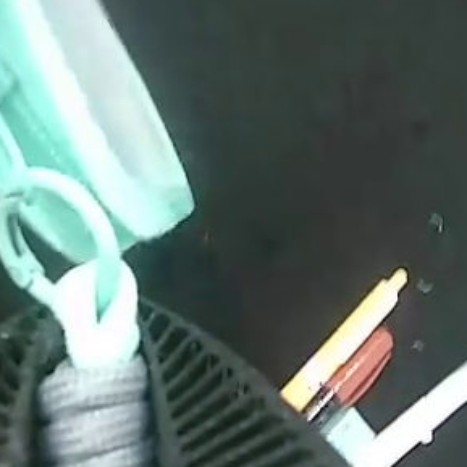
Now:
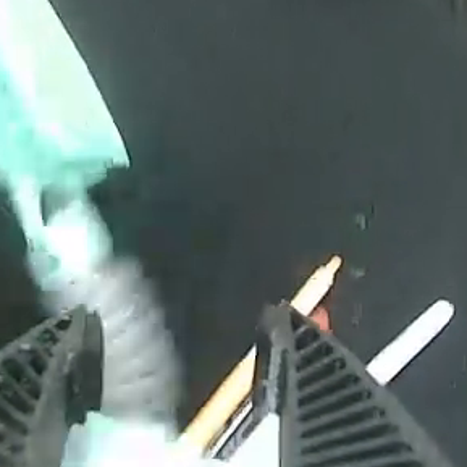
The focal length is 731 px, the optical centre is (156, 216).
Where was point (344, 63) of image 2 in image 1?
[428, 52]
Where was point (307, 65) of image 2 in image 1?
[386, 52]
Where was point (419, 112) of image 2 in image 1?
out of view
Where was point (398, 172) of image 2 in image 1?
out of view
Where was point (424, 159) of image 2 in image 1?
out of view
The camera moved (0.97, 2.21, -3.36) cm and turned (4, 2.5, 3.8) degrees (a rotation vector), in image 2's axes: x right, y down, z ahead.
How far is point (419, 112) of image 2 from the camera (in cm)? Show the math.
In image 1: out of view, so can't triangulate
Depth ≈ 43.9 cm
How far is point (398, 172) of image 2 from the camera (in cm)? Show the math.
In image 1: out of view, so can't triangulate
Depth ≈ 41.9 cm
